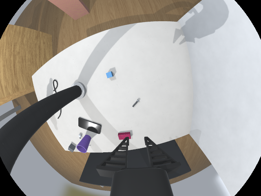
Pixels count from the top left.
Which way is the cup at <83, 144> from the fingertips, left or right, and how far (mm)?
left by 270
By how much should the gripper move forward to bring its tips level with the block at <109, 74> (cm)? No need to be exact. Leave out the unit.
26
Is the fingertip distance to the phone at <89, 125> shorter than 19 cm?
nope
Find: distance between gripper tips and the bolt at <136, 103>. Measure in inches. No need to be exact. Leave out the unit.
11
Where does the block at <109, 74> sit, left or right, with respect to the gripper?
left
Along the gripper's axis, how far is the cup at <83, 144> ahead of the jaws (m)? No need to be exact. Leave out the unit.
0.20
